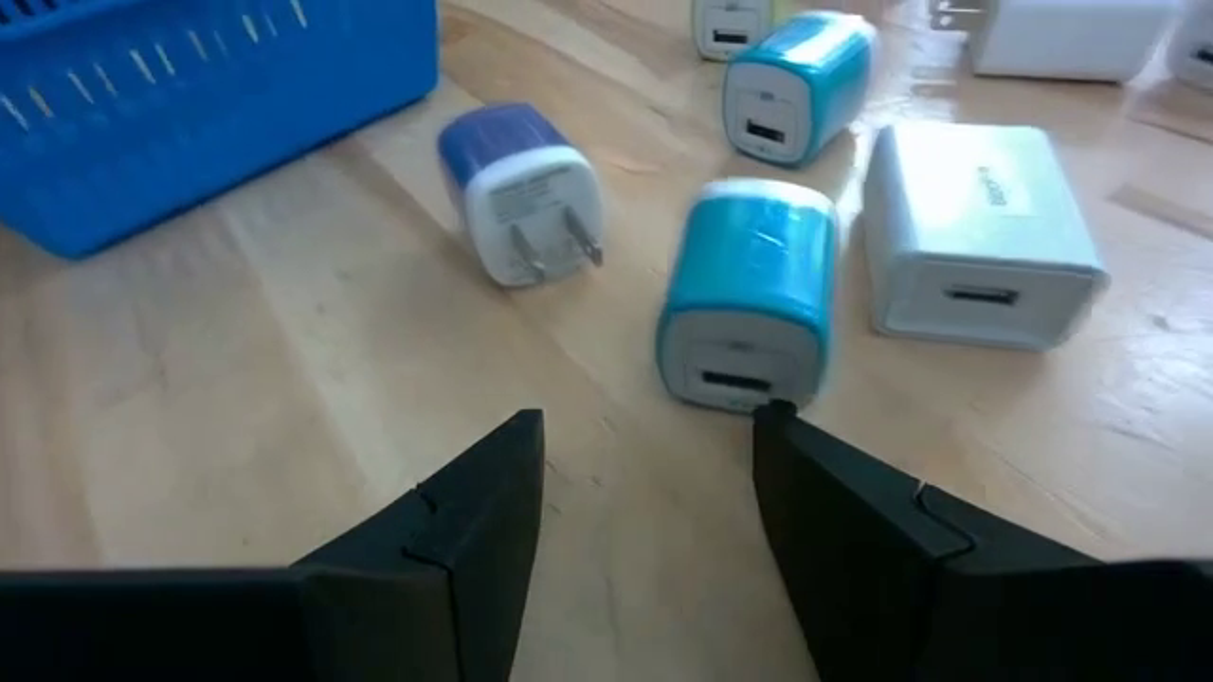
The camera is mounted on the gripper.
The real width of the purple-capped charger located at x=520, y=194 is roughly 3.0 centimetres.
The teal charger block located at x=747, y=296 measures 2.7 centimetres across.
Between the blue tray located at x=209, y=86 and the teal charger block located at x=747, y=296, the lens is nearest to the teal charger block.
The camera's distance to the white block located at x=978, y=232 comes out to 11.4 centimetres.
